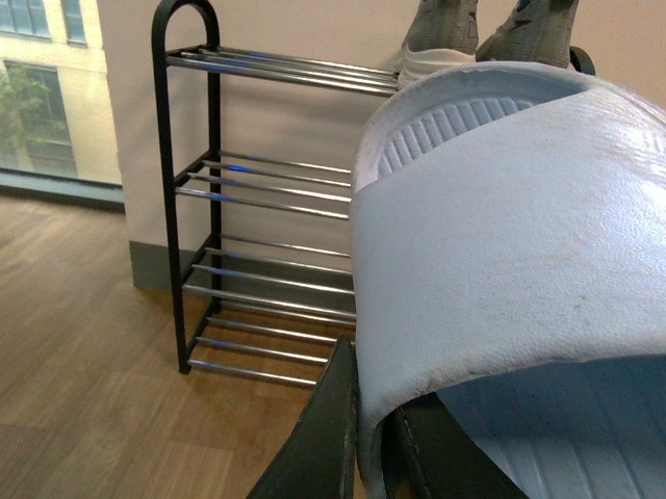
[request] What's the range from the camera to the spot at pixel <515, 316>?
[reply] 6 cm
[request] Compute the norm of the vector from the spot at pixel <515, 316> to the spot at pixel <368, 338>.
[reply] 3 cm
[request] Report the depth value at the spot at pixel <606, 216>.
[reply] 7 cm
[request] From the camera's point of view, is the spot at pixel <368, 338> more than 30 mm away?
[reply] Yep
